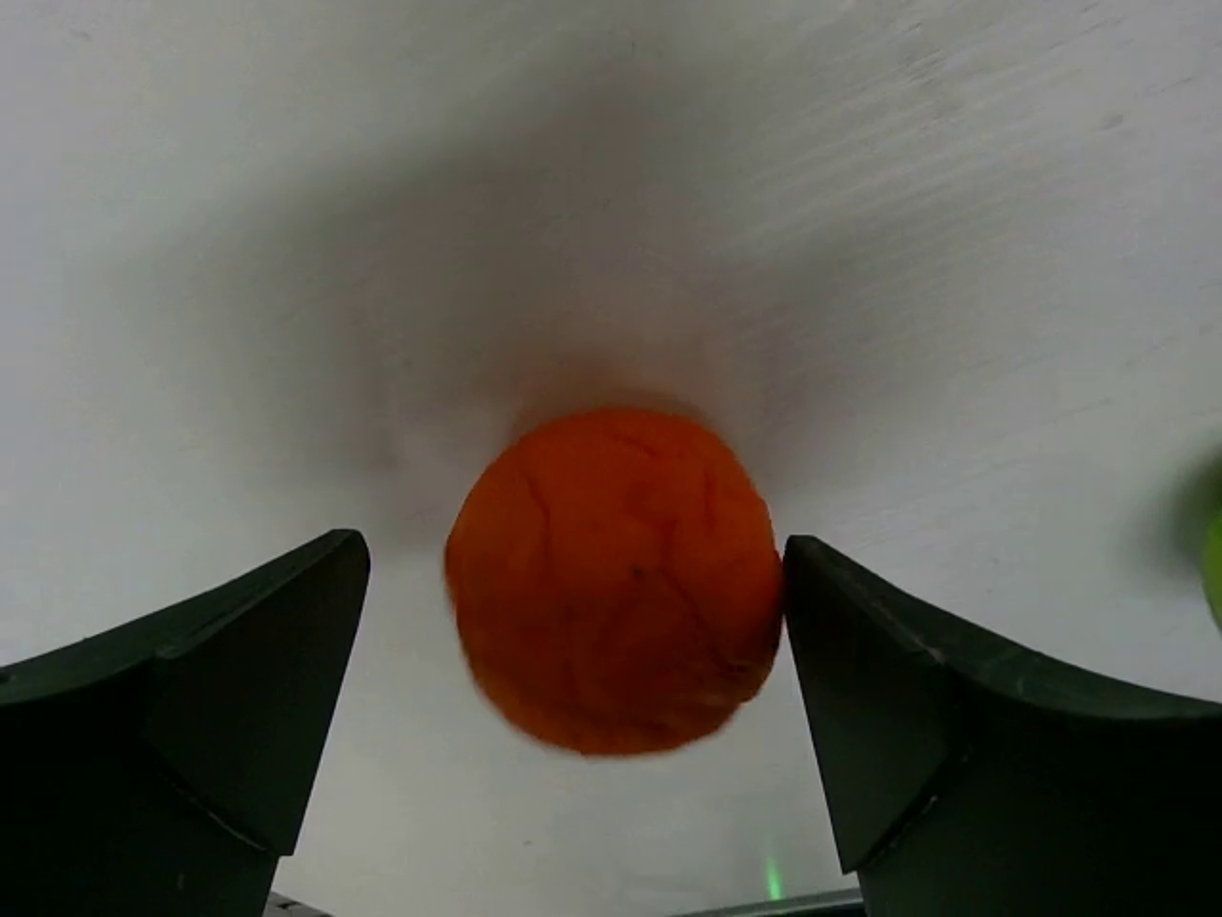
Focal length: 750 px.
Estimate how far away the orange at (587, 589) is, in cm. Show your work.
Real size ~ 5.8 cm
Edge pixels: (457, 619), (774, 547)
Apparent size = sqrt((774 - 457)**2 + (619 - 547)**2) = 325 px
Distance from the camera = focal length * real size / apparent size = 750 * 5.8 / 325 = 13.4 cm
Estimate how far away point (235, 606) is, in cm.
10.3
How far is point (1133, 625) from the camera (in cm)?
21.8
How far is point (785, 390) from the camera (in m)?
0.157
